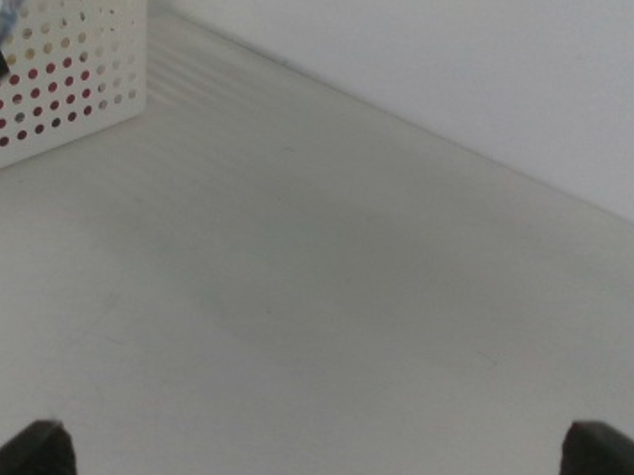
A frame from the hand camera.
Of pixel (140,363) and the dustbin at (56,45), the camera is closer to pixel (140,363).
From the dustbin at (56,45) to pixel (477,425) it is 416 mm.
Pixel (411,338) has a depth from the camera of 519 mm.
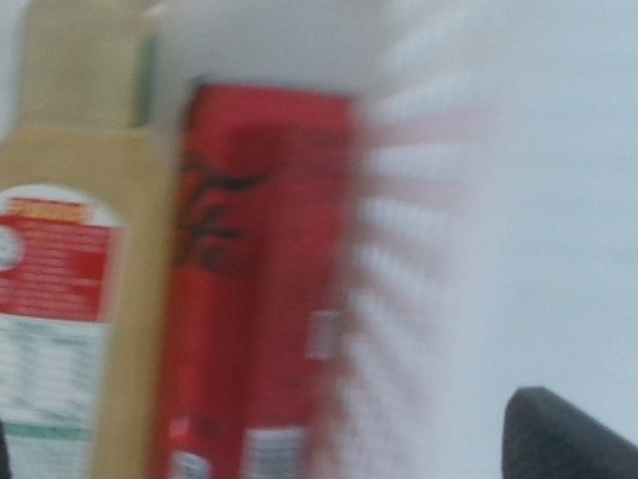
From the slim red can at (256,310) to the yellow tea bottle at (50,272) it is 62 mm.
The yellow tea bottle at (50,272) has a depth from the camera of 214 mm.
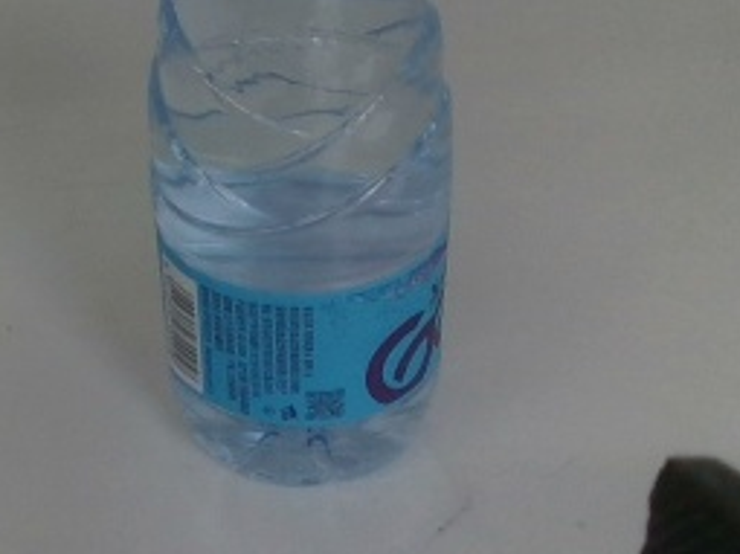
From pixel (155,355) to pixel (303,485) it is 59 mm.
Pixel (155,355) has a depth from the camera of 342 mm.
